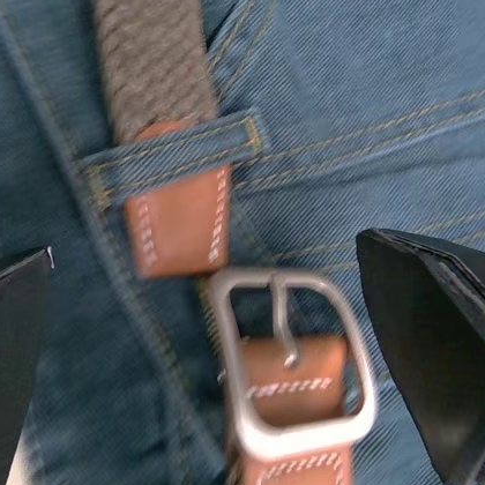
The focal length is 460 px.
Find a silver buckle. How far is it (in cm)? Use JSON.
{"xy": [266, 442], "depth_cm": 8.9}
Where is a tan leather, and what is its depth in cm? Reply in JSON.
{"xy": [301, 394], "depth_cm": 10.0}
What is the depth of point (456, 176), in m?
0.138
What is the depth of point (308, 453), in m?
0.096
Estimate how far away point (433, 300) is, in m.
0.071
